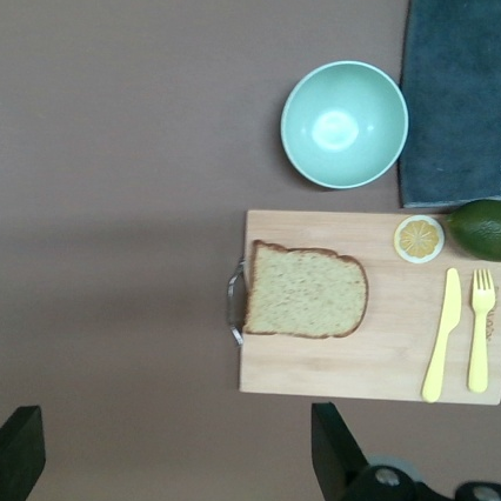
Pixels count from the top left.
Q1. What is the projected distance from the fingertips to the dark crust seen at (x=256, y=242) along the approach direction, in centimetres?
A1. 39.6 centimetres.

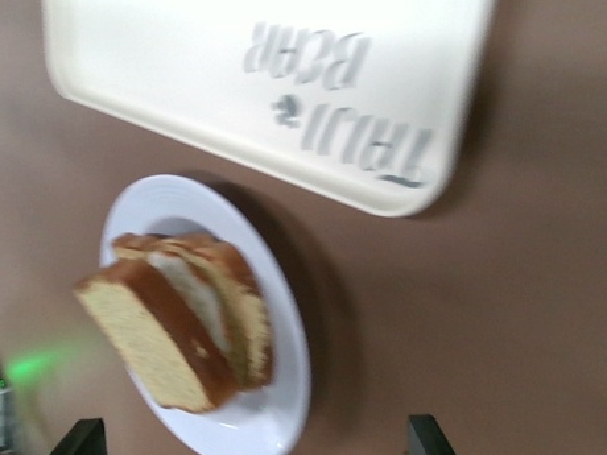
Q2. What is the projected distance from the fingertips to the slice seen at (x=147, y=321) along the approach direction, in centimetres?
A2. 13.7 centimetres.

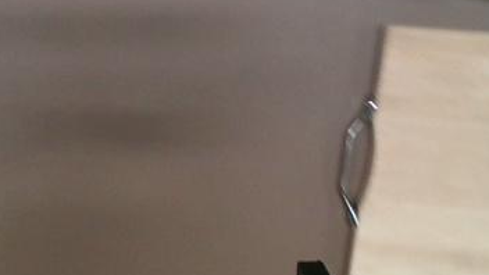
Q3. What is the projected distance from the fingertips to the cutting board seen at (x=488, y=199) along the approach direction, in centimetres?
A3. 26.9 centimetres.

